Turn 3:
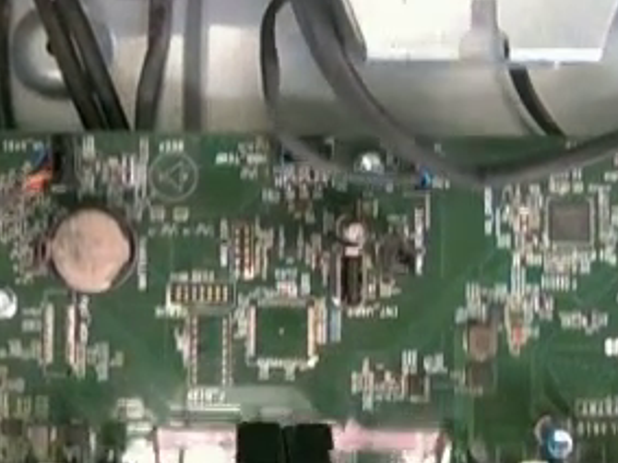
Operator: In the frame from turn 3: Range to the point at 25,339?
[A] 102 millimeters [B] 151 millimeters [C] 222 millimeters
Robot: [C] 222 millimeters
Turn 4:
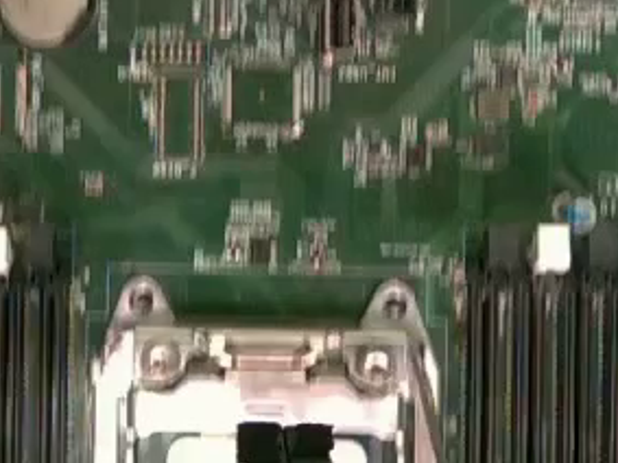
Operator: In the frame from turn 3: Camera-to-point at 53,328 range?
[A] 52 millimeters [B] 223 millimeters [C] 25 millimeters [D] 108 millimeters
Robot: [B] 223 millimeters
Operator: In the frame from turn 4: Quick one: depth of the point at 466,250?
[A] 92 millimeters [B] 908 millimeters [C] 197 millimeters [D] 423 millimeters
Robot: [C] 197 millimeters
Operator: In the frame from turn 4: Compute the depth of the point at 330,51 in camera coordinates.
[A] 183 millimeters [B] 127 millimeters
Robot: [A] 183 millimeters
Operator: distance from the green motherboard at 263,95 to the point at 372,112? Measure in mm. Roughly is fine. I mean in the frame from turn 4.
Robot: 25 millimeters
